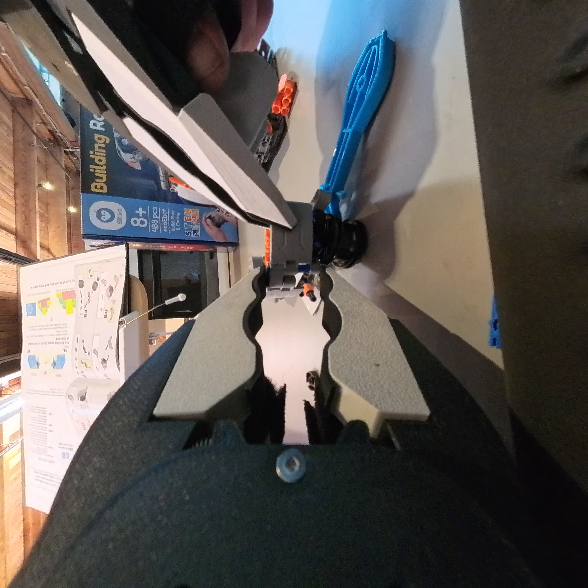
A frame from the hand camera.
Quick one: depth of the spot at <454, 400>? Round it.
7 cm

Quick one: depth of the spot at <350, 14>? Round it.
15 cm

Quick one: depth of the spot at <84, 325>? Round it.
39 cm

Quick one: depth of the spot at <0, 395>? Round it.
319 cm

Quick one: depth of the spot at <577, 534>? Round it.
6 cm

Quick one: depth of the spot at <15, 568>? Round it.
350 cm

